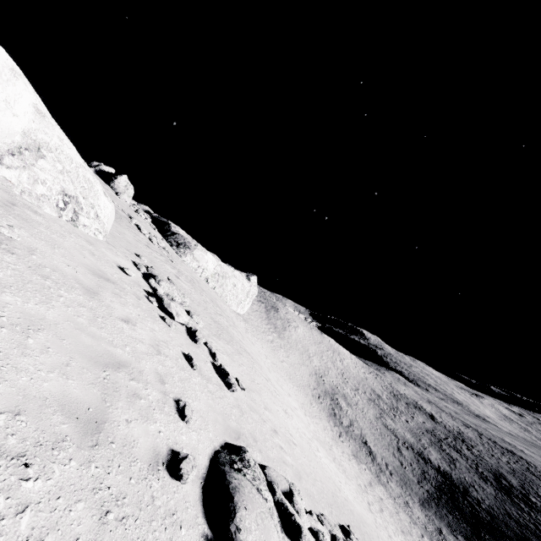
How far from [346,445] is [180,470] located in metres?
42.8

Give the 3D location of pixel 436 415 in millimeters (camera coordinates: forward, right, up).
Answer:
(74062, 45479, -39693)

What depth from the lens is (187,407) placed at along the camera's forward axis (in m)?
6.15

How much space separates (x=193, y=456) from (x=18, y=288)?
4383 mm

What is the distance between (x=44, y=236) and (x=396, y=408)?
2960 inches

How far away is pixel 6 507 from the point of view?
2.29m

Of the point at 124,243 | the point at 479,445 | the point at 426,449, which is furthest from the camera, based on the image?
the point at 479,445

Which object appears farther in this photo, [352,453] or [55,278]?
[352,453]

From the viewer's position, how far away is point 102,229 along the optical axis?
1197 cm

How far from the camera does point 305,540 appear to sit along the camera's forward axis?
530 centimetres

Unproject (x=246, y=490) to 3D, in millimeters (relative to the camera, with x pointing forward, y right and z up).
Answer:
(5059, -451, -4118)

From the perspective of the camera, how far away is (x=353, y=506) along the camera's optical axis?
15.6 meters

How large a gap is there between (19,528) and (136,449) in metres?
1.93

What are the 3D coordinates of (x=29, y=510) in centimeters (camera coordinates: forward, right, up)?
(241, -215, -213)

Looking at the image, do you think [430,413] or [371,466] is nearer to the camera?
[371,466]

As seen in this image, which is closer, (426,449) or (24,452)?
(24,452)

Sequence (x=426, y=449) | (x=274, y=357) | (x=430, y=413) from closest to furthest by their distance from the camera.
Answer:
1. (x=274, y=357)
2. (x=426, y=449)
3. (x=430, y=413)

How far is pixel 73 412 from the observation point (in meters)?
3.64

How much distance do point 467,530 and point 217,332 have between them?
42578mm

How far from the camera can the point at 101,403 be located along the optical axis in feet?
13.8

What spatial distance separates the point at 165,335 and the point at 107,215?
6.93 meters

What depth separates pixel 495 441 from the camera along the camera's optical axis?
241 ft

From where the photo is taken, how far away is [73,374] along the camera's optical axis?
4.18 metres
